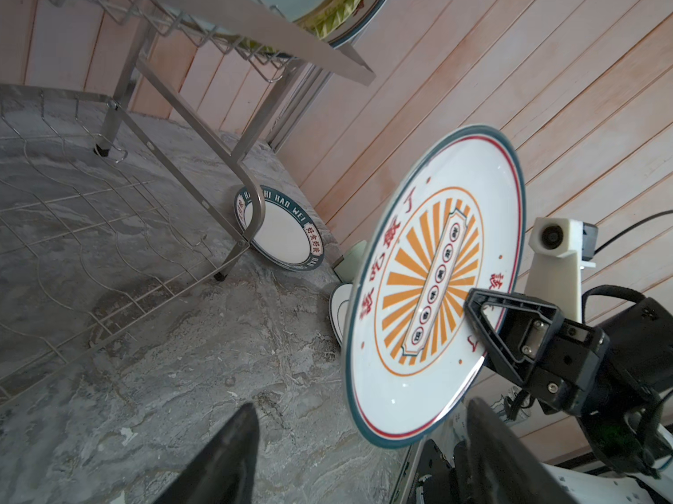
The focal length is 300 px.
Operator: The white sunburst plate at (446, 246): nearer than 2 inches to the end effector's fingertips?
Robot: no
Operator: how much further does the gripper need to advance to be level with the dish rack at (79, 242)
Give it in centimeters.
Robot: approx. 24.3 centimeters
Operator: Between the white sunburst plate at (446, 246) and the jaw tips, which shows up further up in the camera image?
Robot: the white sunburst plate at (446, 246)
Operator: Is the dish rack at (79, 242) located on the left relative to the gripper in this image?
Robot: yes
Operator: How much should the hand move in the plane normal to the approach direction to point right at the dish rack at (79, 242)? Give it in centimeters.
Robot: 31.3 centimeters left / 5.8 centimeters down
